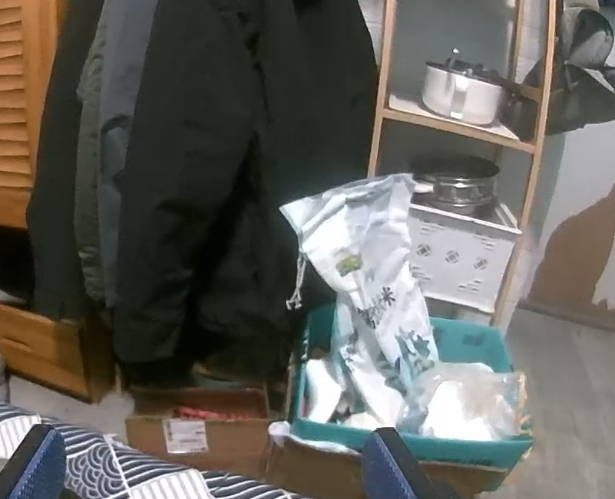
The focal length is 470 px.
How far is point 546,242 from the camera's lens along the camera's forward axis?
1.590 m

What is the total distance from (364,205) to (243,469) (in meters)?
0.524

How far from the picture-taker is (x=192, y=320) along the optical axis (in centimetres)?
77.3

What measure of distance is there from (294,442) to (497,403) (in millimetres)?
295

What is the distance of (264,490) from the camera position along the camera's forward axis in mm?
432

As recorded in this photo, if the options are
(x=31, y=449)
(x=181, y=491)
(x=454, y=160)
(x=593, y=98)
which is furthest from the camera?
(x=454, y=160)

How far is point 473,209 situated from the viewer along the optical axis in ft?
2.908

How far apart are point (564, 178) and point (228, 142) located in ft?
4.407

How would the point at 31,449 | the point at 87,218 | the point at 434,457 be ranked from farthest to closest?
the point at 87,218 > the point at 434,457 > the point at 31,449

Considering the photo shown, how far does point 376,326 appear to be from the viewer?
2.058 ft

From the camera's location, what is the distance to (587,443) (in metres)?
1.084

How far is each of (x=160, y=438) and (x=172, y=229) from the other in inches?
16.09

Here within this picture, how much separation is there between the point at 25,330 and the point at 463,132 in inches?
37.94

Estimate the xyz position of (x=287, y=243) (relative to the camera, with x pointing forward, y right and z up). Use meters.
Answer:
(0.673, -0.028, 0.009)

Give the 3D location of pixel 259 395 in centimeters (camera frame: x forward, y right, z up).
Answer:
(87.0, -8.8, -27.8)

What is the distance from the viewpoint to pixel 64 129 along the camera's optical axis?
2.055 ft

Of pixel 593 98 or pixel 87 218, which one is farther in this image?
pixel 593 98

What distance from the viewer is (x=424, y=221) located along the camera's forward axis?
2.591 feet

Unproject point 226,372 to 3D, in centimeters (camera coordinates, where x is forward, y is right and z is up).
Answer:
(95.6, -16.6, -25.6)

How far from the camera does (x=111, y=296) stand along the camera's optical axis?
0.681 meters

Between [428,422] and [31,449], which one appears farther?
[428,422]

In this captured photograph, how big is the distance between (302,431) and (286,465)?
79 mm

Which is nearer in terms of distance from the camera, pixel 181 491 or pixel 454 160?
pixel 181 491
